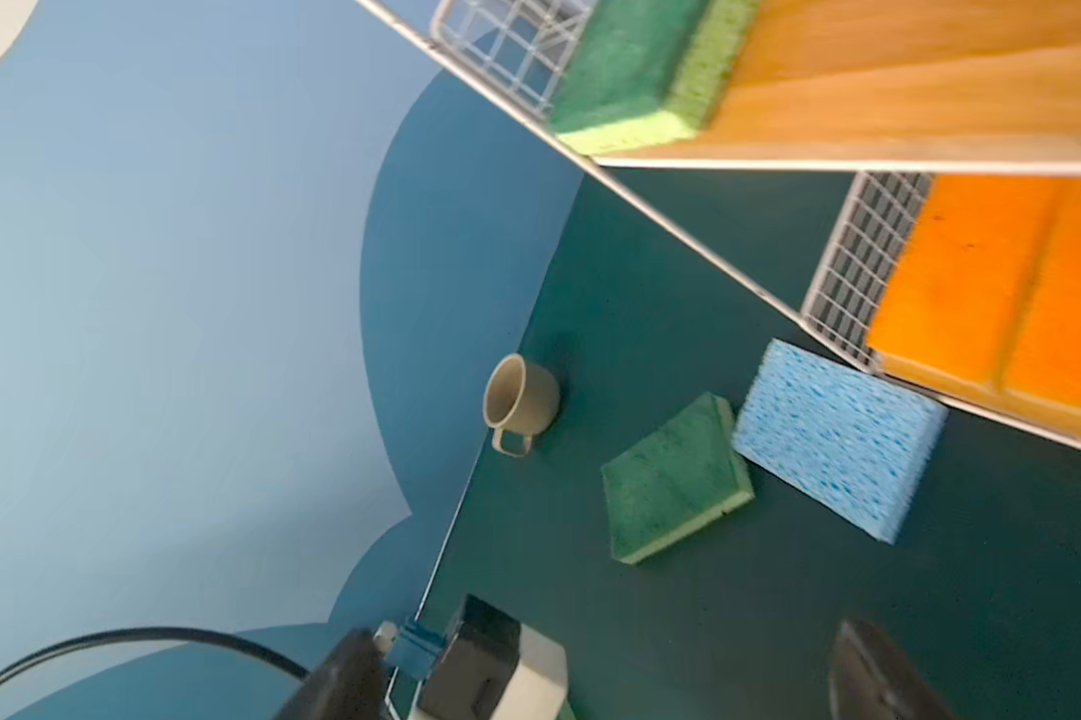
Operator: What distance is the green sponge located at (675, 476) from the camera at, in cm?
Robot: 47.3 cm.
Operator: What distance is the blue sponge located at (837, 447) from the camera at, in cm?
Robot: 39.3 cm.
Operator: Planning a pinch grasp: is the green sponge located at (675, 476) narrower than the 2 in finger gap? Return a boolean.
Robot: False
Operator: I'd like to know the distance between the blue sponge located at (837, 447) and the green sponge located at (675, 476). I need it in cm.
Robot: 12.1 cm.
